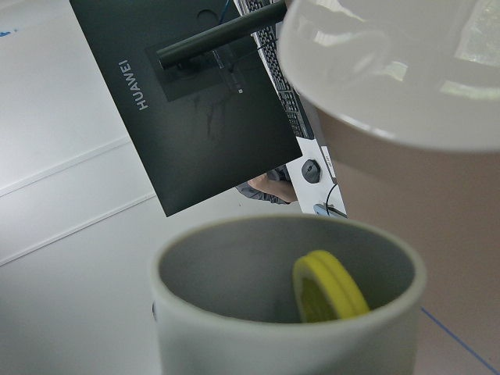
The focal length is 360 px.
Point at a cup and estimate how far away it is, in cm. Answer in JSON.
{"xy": [228, 320], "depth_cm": 8.3}
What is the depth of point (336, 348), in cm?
8.2
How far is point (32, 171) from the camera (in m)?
2.326
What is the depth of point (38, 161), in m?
2.322
